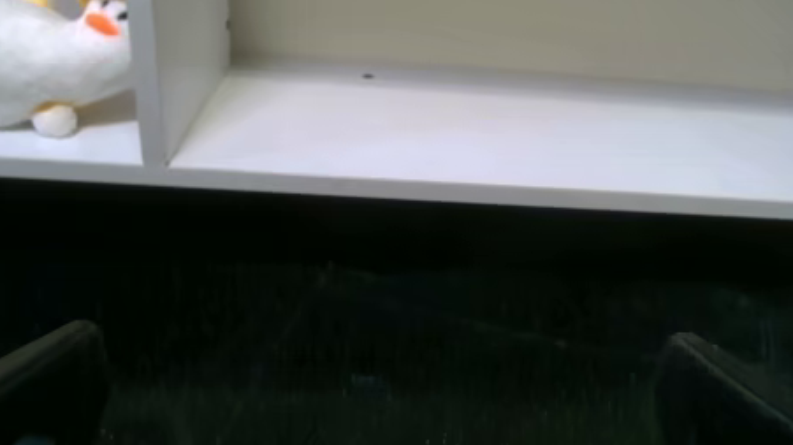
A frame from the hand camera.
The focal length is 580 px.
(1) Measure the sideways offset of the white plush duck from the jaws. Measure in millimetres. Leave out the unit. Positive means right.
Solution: -203
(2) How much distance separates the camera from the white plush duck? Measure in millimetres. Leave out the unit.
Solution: 312
